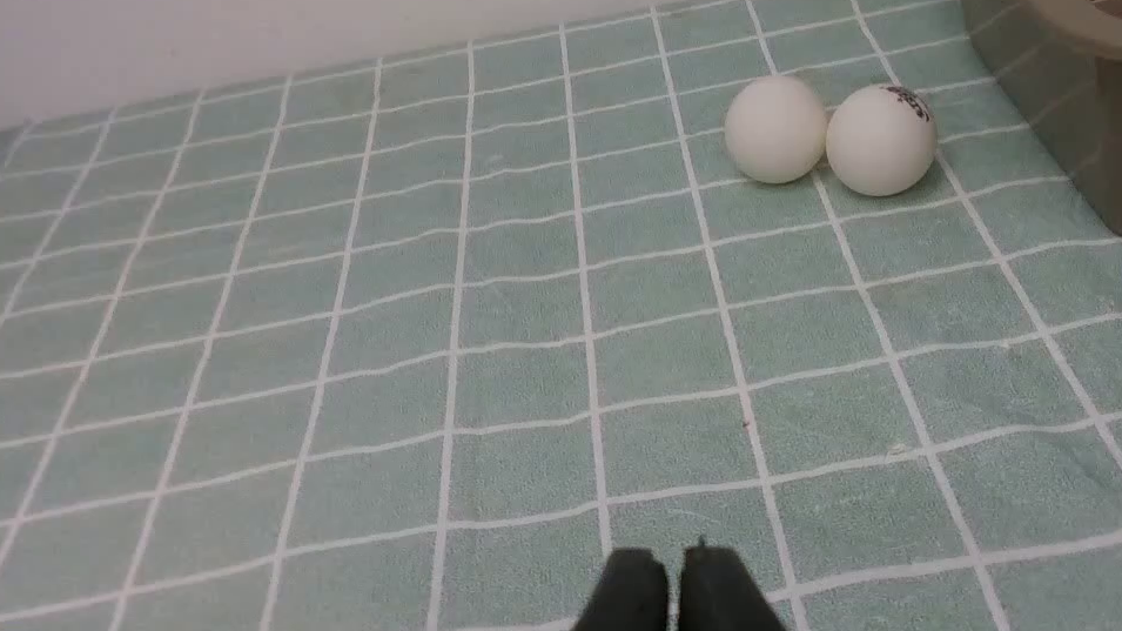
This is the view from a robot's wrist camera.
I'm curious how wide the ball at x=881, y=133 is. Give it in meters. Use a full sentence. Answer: Side to side, the width of the ball at x=881, y=133 is about 0.039 m.
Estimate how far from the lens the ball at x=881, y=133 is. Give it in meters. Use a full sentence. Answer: The range from the camera to the ball at x=881, y=133 is 0.375 m.
